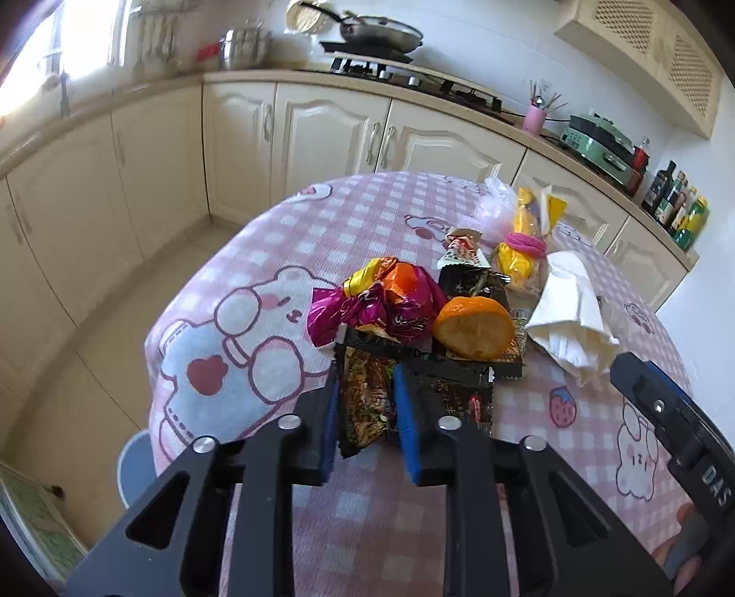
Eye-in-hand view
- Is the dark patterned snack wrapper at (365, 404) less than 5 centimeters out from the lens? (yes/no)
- No.
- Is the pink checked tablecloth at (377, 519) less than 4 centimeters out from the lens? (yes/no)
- No.
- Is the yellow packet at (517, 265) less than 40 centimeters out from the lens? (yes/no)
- Yes.
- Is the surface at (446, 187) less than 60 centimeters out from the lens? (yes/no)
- Yes.
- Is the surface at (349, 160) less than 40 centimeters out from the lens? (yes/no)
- No.
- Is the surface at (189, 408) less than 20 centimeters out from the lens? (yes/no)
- Yes.
